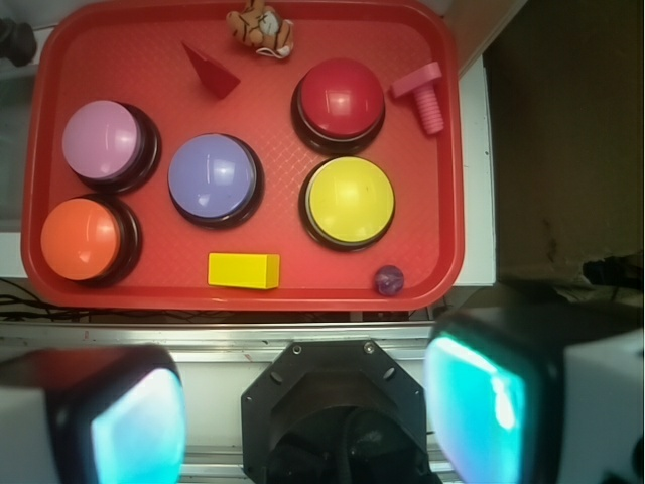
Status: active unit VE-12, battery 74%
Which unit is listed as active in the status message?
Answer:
VE-12
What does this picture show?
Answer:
It shows a red tray seen from above, holding several colourful domed buttons and a few small toys, with parts of a robot gripper in the foreground.
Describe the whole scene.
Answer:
A red tray holds five round push buttons in pink, blue, orange, red and yellow, along with a yellow block, a red pointed piece, a pink toy bolt, a small purple ball and a small tiger-like toy. Below the tray are metal rails and a black mounting plate. Two blurry gripper fingers with glowing blue-green surfaces reach in from the bottom corners.
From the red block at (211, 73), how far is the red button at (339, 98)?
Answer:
My estimate is 11.2 centimeters.
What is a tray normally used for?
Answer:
It is used for holding and carrying items.
